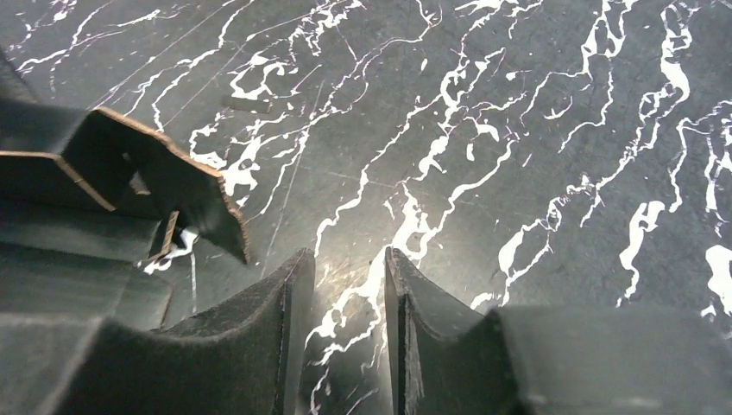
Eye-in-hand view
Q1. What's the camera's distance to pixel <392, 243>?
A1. Its depth is about 0.208 m.

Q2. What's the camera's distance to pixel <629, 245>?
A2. Its depth is about 0.218 m.

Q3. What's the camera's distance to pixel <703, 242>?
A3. Its depth is about 0.222 m.

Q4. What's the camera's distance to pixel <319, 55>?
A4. Its depth is about 0.245 m.

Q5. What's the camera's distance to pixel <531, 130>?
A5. Its depth is about 0.238 m.

